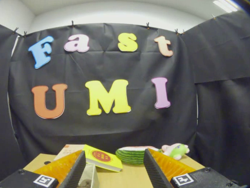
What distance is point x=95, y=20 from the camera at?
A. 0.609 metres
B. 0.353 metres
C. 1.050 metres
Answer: C. 1.050 metres
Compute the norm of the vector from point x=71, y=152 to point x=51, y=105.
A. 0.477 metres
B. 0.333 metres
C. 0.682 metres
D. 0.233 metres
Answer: A. 0.477 metres
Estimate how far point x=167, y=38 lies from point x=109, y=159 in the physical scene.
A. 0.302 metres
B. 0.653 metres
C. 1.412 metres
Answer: C. 1.412 metres
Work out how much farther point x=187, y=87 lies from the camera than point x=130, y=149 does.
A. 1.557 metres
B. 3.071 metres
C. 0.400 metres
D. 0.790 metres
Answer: C. 0.400 metres
